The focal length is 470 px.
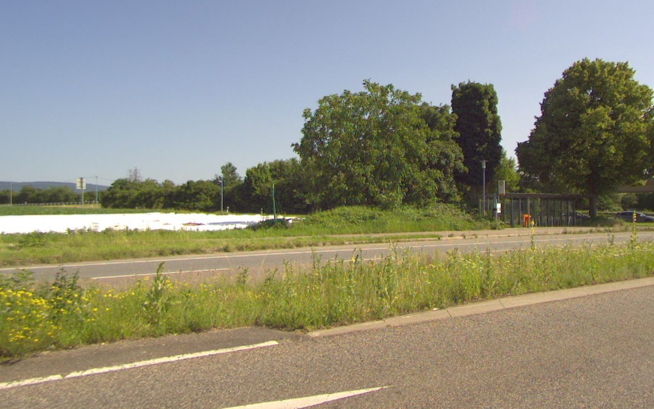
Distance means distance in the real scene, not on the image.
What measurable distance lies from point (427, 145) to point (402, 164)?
3.55m

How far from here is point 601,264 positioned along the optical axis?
8.94 m

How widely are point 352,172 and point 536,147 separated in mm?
18742

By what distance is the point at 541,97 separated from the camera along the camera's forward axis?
44167 millimetres

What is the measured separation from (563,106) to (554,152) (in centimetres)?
409

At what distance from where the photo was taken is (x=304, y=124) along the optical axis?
34.2m

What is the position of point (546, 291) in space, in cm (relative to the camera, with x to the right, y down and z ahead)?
(331, 126, 702)

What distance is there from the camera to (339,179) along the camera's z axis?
102 ft

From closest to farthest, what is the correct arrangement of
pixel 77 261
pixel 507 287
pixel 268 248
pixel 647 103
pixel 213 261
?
pixel 507 287
pixel 213 261
pixel 77 261
pixel 268 248
pixel 647 103

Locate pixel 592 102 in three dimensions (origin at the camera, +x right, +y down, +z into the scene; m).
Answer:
(22.65, -8.31, 39.40)

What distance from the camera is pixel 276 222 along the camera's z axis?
84.8 feet

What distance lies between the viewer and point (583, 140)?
39.1m

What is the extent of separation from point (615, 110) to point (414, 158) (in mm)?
18795

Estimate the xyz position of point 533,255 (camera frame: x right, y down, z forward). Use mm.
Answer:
(3732, 882, 8413)

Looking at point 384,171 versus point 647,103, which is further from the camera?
point 647,103

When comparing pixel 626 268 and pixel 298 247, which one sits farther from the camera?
pixel 298 247

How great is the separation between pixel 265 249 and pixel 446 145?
87.1 ft

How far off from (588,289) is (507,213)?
3133 cm

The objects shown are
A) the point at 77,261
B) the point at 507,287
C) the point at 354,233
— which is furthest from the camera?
the point at 354,233

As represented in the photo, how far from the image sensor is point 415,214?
3093cm

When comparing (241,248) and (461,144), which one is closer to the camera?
(241,248)

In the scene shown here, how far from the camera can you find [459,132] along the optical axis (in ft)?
153

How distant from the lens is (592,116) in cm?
3792
